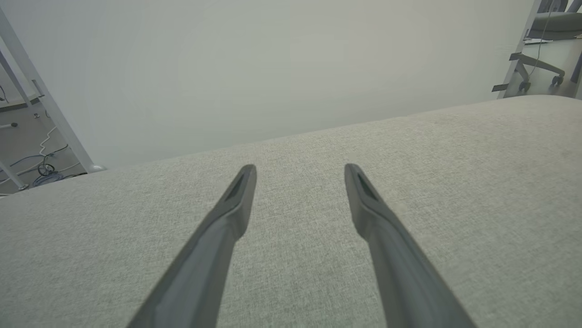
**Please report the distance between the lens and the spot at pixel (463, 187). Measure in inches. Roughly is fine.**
Around 8 in.

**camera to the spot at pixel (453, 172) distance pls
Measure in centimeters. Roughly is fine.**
Estimated at 22 cm.

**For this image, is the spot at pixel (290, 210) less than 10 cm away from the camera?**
No

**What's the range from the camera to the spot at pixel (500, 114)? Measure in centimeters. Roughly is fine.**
I'd estimate 34 cm.

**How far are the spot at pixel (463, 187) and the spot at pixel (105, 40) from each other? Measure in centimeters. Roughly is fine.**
They're about 60 cm apart.

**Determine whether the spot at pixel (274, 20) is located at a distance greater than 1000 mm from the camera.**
No

